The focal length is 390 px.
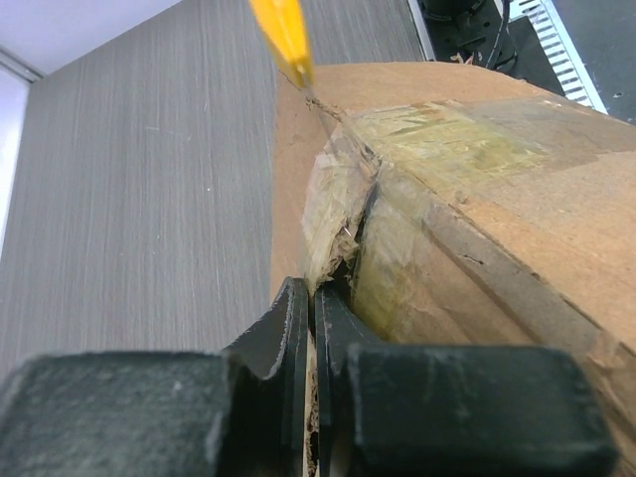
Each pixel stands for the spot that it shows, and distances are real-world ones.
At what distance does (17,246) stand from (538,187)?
747 mm

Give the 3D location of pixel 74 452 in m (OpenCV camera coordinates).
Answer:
(-0.018, 0.016, 0.029)

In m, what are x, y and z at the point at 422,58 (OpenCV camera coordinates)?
(0.116, -0.204, 0.433)

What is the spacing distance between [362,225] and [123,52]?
28.79 inches

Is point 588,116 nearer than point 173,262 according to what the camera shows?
Yes

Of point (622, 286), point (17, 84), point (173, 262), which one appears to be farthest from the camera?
point (17, 84)

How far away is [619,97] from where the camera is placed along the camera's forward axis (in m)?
0.341

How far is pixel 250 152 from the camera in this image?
0.486 m

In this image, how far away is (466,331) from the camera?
90mm

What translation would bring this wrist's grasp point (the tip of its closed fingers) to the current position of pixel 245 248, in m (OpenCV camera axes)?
(-0.080, -0.009, 0.296)

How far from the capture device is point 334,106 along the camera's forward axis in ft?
0.403

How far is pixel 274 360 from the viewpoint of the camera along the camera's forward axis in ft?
0.247

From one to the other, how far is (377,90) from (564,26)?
1.208ft

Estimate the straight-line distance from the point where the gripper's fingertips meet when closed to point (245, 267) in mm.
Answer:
299

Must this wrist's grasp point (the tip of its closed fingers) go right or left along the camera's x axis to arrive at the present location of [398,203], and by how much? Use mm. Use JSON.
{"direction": "right", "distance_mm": 24}

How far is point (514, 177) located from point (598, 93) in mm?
344

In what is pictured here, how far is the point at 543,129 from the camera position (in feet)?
0.401

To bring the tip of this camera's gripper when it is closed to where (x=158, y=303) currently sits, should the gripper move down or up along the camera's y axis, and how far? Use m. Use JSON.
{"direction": "down", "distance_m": 0.058}

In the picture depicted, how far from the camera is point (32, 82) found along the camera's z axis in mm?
774

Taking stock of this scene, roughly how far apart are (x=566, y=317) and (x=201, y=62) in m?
0.622

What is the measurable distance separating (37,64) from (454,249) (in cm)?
96.0

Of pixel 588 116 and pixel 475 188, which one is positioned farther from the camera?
pixel 588 116

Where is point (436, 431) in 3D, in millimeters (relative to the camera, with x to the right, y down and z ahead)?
(9, 15, 30)

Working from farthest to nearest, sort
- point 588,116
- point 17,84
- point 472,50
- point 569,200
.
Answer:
point 17,84, point 472,50, point 588,116, point 569,200

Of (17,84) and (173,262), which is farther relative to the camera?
(17,84)

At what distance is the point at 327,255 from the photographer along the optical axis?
0.120m

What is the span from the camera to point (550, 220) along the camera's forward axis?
85mm
